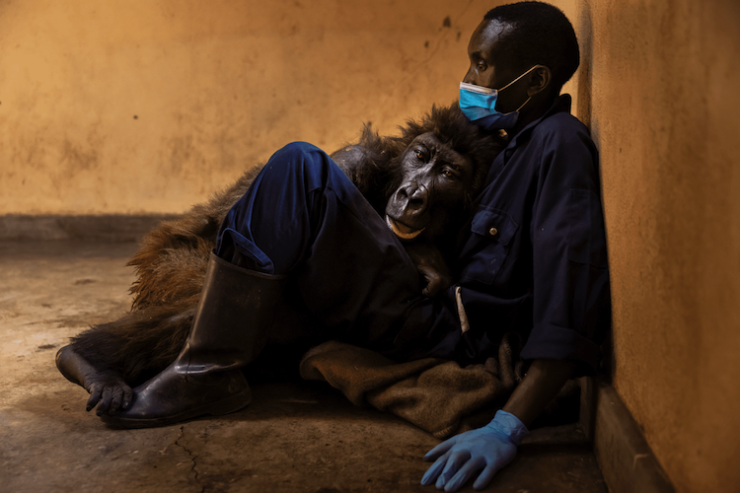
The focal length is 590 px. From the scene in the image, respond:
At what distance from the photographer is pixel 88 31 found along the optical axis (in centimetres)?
429

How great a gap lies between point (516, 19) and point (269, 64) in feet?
9.89

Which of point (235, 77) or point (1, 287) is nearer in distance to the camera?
point (1, 287)

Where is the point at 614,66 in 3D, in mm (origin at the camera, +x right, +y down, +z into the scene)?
(548, -404, 1333)

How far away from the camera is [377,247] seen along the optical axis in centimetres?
154

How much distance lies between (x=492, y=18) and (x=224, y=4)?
3.12 m

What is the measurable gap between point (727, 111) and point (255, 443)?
3.79 feet

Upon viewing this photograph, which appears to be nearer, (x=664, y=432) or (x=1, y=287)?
(x=664, y=432)

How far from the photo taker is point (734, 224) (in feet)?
2.62

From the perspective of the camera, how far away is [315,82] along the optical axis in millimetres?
4363

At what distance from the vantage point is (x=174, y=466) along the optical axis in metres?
1.28

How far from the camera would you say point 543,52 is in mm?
1645

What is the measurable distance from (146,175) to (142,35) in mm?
1009

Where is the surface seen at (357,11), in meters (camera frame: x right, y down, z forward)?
(-0.09, -1.69, 4.27)

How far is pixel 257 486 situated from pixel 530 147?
3.42ft

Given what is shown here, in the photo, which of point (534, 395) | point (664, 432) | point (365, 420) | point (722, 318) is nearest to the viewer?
point (722, 318)

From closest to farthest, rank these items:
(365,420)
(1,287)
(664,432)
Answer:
(664,432) < (365,420) < (1,287)

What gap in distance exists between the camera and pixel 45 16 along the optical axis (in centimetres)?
427

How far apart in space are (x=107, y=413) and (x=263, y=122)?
3246 millimetres

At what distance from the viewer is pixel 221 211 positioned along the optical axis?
216 cm

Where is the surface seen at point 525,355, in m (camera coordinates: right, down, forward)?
(0.35, 0.24, 1.32)

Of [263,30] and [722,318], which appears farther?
[263,30]

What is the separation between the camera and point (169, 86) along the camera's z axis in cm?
436
